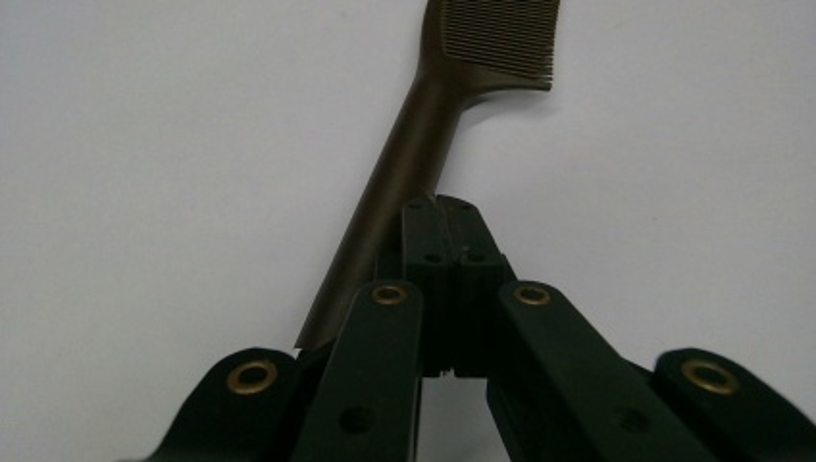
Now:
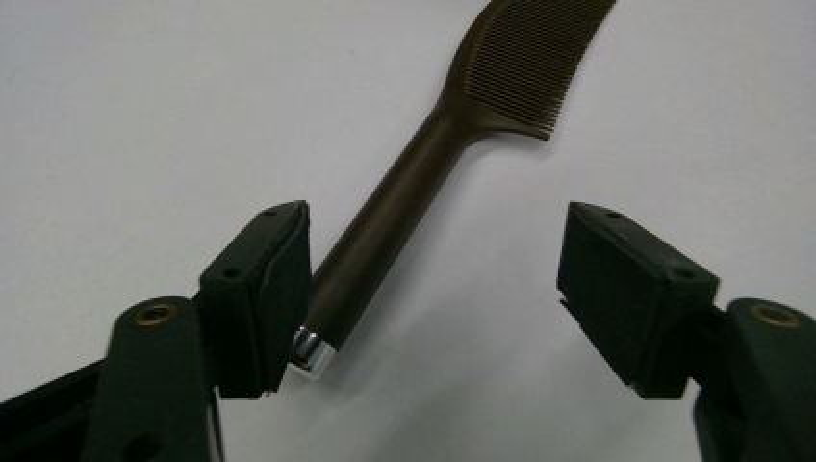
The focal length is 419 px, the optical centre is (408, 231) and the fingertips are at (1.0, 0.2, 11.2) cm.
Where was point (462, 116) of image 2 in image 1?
[452, 79]
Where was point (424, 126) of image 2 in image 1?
[410, 98]
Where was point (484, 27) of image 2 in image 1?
out of view
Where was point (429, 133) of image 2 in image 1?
[420, 102]
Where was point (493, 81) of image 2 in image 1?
[473, 40]
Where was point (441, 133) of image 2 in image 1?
[435, 99]
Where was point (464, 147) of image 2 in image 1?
[461, 111]
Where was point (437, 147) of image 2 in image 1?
[434, 114]
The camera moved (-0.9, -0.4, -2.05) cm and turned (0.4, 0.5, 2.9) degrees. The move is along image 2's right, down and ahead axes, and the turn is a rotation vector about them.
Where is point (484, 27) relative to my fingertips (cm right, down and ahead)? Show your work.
Match in image 1: out of view, so can't triangulate
Estimated depth ≈ 18.5 cm
Right of the camera = (x − centre x) × depth / focal length = (484 − 408) × 18.5 / 419 = 3.4 cm
Down from the camera = (y − centre y) × depth / focal length = (27 − 231) × 18.5 / 419 = -9.0 cm
Offset = (right, down, depth) − fingertips = (3.4, -9.0, 18.5) − (1.0, 0.2, 11.2) = (2.4, -9.2, 7.3) cm
Would closing now pinch that exact spot? no
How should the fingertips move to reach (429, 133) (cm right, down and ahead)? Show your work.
Match in image 1: (420, 102)
Lens distortion: small
With the camera's turn undone = (420, 102) rotated by (-0.4, -0.5, -2.9) degrees = (410, 105)
Shift in y = 105 − 133 = -28 px
Pixels from centre = 105 − 231 = -126 px
Depth = (focal length × move down − pixels from centre × move ahead) / shift = (419 × (-0.4) − (-126) × (-2.05)) / (-28) = (-167.6 − 258.3) / (-28) = -425.9 / (-28) = 15.2 cm
Right of the camera = (x − centre x) × depth / focal length = (429 − 408) × 15.2 / 419 = 0.8 cm
Down from the camera = (y − centre y) × depth / focal length = (133 − 231) × 15.2 / 419 = -3.6 cm
Offset = (right, down, depth) − fingertips = (0.8, -3.6, 15.2) − (1.0, 0.2, 11.2) = (-0.2, -3.8, 4.0) cm
Would closing now pinch that exact spot? no
